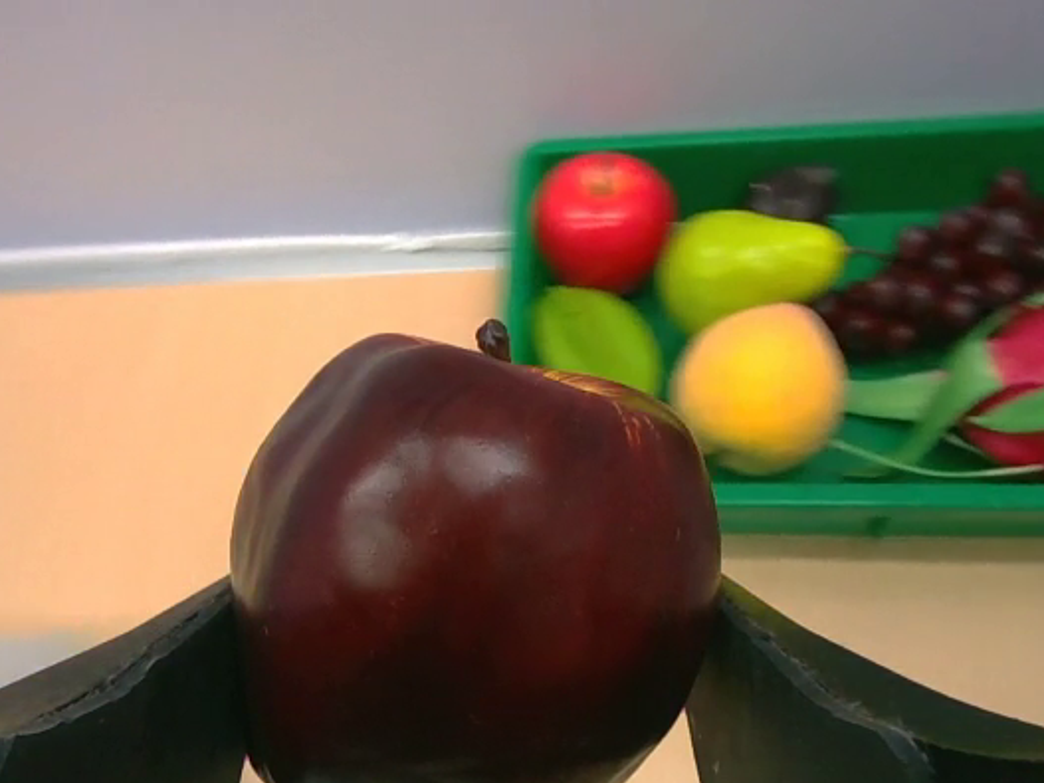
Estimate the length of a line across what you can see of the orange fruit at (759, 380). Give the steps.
Real size ≈ 7.6 cm
Edges: (719, 319), (809, 454)
Apparent size = √((809 − 719)² + (454 − 319)²) = 162 px
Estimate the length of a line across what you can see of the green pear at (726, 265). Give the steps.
Real size ≈ 9.3 cm
Edges: (656, 285), (838, 234)
Apparent size = √((838 − 656)² + (285 − 234)²) = 189 px
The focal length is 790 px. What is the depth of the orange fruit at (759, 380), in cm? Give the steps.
Depth = focal length × real size ÷ apparent size = 790 × 7.6 ÷ 162 = 37.1 cm
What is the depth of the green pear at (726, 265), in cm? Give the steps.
Depth = focal length × real size ÷ apparent size = 790 × 9.3 ÷ 189 = 38.9 cm
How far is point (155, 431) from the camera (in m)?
0.488
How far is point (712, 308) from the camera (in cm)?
40.5
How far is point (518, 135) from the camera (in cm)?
46.7
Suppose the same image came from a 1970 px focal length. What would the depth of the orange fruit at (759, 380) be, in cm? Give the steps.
Depth = focal length × real size ÷ apparent size = 1970 × 7.6 ÷ 162 = 92.4 cm
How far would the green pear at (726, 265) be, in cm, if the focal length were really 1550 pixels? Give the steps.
Depth = focal length × real size ÷ apparent size = 1550 × 9.3 ÷ 189 = 76.3 cm
